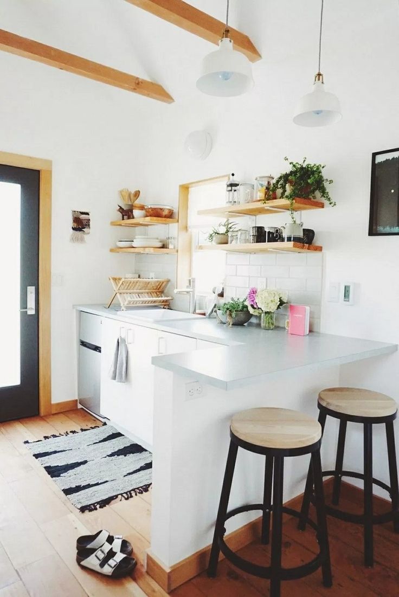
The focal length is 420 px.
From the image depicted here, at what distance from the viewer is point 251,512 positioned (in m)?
2.10

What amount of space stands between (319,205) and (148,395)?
1712 millimetres

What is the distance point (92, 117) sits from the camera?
392cm

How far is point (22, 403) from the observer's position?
365cm

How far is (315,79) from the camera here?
200 centimetres

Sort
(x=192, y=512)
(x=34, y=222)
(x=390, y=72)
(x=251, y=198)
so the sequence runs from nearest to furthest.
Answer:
(x=192, y=512) → (x=390, y=72) → (x=251, y=198) → (x=34, y=222)

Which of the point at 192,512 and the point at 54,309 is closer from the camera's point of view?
the point at 192,512

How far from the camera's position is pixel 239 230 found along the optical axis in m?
3.05

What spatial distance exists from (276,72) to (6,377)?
10.4ft

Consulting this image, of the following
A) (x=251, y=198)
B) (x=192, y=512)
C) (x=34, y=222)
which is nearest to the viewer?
(x=192, y=512)

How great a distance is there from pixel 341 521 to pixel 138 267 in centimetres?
298

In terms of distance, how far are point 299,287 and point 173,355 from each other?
1313 mm

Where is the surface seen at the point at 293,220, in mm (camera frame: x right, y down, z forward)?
(593, -492, 2650)

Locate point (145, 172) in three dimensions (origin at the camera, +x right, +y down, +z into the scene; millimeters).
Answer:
(-550, -1275, 4242)

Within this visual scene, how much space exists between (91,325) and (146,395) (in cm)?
100

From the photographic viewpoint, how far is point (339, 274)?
2605 millimetres

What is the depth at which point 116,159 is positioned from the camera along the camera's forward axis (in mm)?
4133

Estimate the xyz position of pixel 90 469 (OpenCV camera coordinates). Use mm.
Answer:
(-726, 1134, 2791)

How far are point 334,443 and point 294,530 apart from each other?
61 cm

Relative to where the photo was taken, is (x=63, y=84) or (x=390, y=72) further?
(x=63, y=84)

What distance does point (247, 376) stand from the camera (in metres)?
1.58

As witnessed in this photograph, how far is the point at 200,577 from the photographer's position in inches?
71.9

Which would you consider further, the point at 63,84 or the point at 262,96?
the point at 63,84
